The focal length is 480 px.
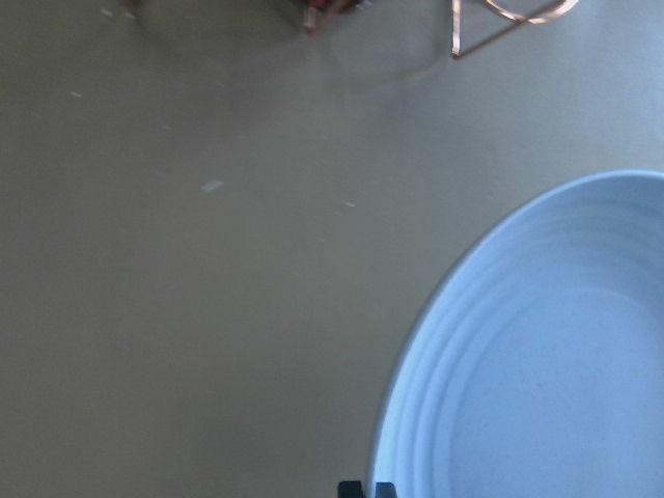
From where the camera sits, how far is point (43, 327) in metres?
0.216

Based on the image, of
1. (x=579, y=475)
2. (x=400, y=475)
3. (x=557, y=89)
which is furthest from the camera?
(x=557, y=89)

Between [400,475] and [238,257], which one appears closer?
[400,475]

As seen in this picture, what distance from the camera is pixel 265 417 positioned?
0.253m

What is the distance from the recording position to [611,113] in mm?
325

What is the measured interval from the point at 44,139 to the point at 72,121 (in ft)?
0.047

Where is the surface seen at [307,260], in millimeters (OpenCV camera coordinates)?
(-13, 5, 258)

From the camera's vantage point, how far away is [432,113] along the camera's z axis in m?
0.280

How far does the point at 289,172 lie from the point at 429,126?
0.088m

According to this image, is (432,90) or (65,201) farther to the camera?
(432,90)

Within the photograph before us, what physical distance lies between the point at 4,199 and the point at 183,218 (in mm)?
75

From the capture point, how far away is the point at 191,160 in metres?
0.236

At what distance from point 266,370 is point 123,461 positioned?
0.257 feet

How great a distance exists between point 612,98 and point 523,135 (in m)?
0.080

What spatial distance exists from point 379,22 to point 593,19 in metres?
0.158

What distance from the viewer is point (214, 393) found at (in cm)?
24.4

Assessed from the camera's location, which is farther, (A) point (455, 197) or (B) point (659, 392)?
(A) point (455, 197)

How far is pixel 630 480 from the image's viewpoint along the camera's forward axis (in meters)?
0.212

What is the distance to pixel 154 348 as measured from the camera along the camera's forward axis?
233mm

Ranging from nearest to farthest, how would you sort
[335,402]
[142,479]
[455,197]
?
[142,479] → [335,402] → [455,197]

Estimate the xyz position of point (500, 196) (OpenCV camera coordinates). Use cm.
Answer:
(10.3, -3.4, 29.7)

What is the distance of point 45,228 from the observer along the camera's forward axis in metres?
0.216

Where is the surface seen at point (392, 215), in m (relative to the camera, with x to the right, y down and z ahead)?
(0.034, -0.021, 0.274)
